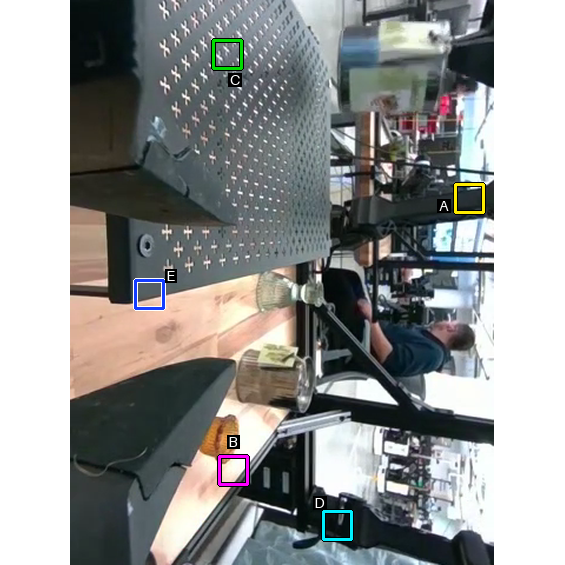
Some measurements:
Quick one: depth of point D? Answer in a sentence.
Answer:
It's 772 mm away.
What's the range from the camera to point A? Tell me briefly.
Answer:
Somewhere near 608 mm.
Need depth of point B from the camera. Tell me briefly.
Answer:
Estimated at 543 mm.
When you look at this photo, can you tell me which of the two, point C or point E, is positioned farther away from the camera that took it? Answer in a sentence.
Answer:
The farther one is point C.
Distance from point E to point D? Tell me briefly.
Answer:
Around 793 mm.
